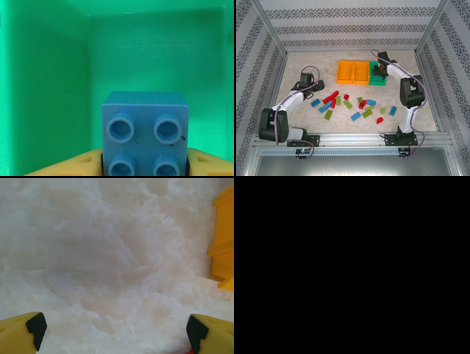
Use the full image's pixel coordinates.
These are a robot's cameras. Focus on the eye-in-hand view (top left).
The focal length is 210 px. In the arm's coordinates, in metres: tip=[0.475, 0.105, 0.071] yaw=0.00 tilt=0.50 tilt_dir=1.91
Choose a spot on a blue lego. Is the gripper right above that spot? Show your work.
Blue lego: at (145, 136)
Going straight down, the gripper lands at: (145, 159)
Gap right in the picture ~ 0.004 m
Gap up in the picture ~ 0.015 m
Picture right, in the arm's axes = (cos(yaw), sin(yaw)) = (cos(0.00), sin(0.00)) = (1.000, 0.000)
Picture up, in the arm's axes = (-sin(yaw), cos(yaw)) = (0.000, 1.000)
Move = gap right * picture right + gap up * picture up = 0.004 * (1.000, 0.000) + 0.015 * (0.000, 1.000) = (0.004, 0.015) m
Goal = tip + move = (0.475, 0.105) + (0.004, 0.015) = (0.479, 0.120) m
Distance to move = sqrt(0.004**2 + 0.015**2) = 0.016 m
Lined up (within 0.02 m)? 0.016 < 0.02, so yes
